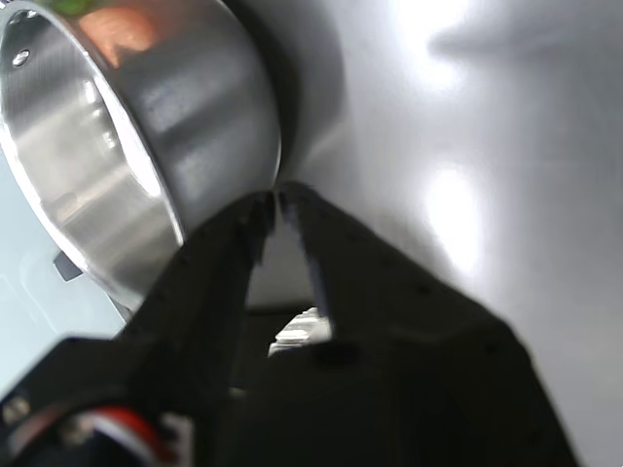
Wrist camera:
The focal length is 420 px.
> From where this photo was taken, how far away is the spot at (x=430, y=158)? (Unit: cm) Round it. Tell me briefly.
Its depth is about 20 cm.
> Tell which is farther away: the spot at (x=130, y=209) or the spot at (x=567, y=63). Tell me briefly.
The spot at (x=130, y=209) lies farther out.
> How far are the spot at (x=567, y=63) and the spot at (x=430, y=158) from each other? (Unit: cm) Round it. Tell me briefly.
About 9 cm.
> Is distance camera to the spot at (x=275, y=294) smaller than 20 cm? Yes or no?
No
> Next: the spot at (x=97, y=310) or the spot at (x=391, y=188), which is closer to the camera? Tell me briefly.
The spot at (x=391, y=188) is the nearer one.
> What's the range from the camera to the spot at (x=573, y=370)? (Unit: cm) Round it. Tell me briefly.
Maybe 21 cm.
